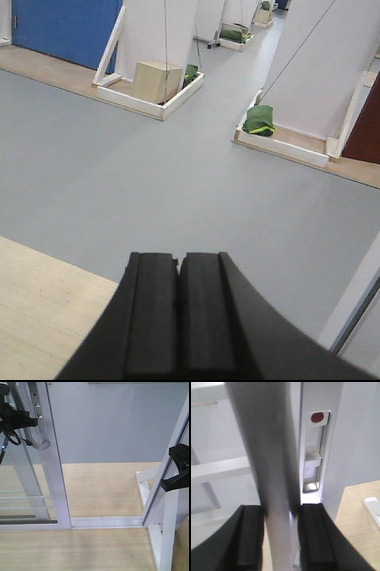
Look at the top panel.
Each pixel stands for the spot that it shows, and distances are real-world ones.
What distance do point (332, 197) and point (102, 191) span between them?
1.288m

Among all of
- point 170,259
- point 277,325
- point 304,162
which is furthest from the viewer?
point 304,162

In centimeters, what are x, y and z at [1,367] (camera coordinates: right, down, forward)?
(-49.3, 46.6, 103.4)

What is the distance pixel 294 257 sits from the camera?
1.717m

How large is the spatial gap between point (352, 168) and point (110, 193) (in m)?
1.649

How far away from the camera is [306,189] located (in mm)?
2263

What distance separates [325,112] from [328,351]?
300.3cm

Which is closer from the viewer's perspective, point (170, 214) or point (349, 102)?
point (170, 214)

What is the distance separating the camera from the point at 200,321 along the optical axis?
0.084 m

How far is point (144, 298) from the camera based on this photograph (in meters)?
0.089

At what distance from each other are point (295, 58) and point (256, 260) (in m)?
1.702

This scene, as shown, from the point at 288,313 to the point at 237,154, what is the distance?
3.999 feet

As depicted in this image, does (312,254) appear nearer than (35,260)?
No

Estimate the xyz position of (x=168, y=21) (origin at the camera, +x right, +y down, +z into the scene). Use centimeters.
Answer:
(-16.2, -124.1, 283.9)

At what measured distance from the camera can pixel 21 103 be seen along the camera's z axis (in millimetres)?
2445

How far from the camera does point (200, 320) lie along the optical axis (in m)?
0.084

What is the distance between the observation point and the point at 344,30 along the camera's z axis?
2579 millimetres

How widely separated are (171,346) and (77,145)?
216.9cm

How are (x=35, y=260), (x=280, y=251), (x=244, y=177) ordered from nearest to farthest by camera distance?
(x=35, y=260) < (x=280, y=251) < (x=244, y=177)

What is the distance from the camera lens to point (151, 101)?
2722mm

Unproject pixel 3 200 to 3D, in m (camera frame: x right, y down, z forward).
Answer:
(-0.772, 0.044, 1.607)

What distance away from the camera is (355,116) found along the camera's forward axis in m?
2.747

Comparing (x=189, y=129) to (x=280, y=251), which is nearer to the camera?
(x=280, y=251)
